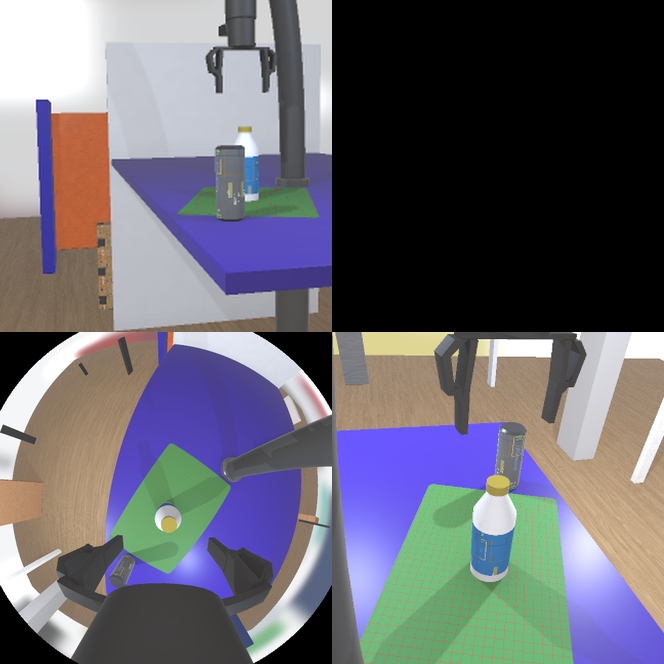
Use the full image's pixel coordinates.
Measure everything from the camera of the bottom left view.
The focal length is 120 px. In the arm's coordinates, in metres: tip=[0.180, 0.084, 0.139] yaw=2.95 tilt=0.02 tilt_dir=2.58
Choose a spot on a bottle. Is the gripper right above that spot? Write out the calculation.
Bottle: pixel (168, 521)
Where the gripper would land: (165, 528)
Error right in the image ~ 0.005 m
Error up in the image ~ 0.013 m
Image right, in the arm's axes = (cos(yaw), sin(yaw)) = (cos(2.95), sin(2.95)) = (-0.982, 0.190)
Image up, in the arm's axes = (-sin(yaw), cos(yaw)) = (-0.190, -0.982)
Move = error right * image right + error up * image up = 0.005 * (-0.982, 0.190) + 0.013 * (-0.190, -0.982) = (-0.007, -0.012) m
New position = tip + move = (0.180, 0.084) + (-0.007, -0.012) = (0.173, 0.072) m
Length of the move = sqrt((-0.007)**2 + (-0.012)**2) = 0.014 m
Lined up (within 0.02 m)? 0.014 < 0.02, so yes
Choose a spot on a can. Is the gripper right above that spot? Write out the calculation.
Can: pixel (122, 571)
Where the gripper would land: (165, 528)
Error right in the image ~ -0.119 m
Error up in the image ~ -0.163 m
Image right, in the arm's axes = (cos(yaw), sin(yaw)) = (cos(2.95), sin(2.95)) = (-0.982, 0.190)
Image up, in the arm's axes = (-sin(yaw), cos(yaw)) = (-0.190, -0.982)
Move = error right * image right + error up * image up = -0.119 * (-0.982, 0.190) + (-0.163) * (-0.190, -0.982) = (0.148, 0.137) m
New position = tip + move = (0.180, 0.084) + (0.148, 0.137) = (0.328, 0.221) m
Length of the move = sqrt(0.148**2 + 0.137**2) = 0.202 m
Lined up (within 0.02 m)? 0.202 >= 0.02, so no
